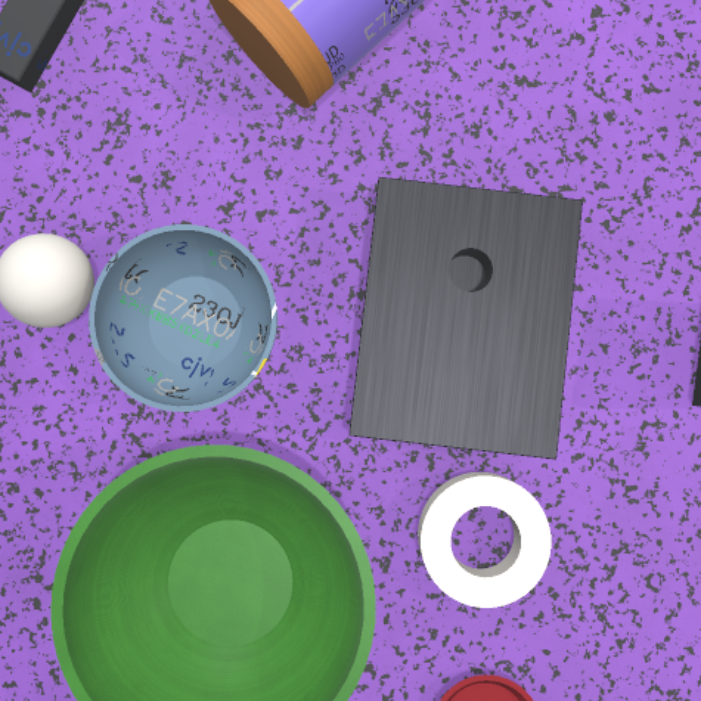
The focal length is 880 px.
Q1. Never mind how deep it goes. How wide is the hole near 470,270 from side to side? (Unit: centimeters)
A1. 1.9 cm.

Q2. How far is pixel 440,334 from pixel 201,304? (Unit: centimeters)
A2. 11.7 cm.

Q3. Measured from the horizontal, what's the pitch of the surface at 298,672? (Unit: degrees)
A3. 49 deg.

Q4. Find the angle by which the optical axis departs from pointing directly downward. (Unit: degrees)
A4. 3 deg.

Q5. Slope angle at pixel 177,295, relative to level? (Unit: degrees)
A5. 0 deg.

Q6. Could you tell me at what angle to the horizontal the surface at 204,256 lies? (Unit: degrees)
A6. 49 deg.

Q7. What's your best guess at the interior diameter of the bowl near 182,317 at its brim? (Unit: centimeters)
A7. 7.8 cm.

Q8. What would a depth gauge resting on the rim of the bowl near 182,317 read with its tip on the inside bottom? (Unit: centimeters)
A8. 2.9 cm.

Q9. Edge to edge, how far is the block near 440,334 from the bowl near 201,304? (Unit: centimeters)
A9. 3.7 cm.

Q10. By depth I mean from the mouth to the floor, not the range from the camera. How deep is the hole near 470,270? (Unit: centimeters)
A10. 2.3 cm.

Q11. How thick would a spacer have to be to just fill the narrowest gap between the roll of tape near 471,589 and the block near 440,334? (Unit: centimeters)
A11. 1.2 cm.

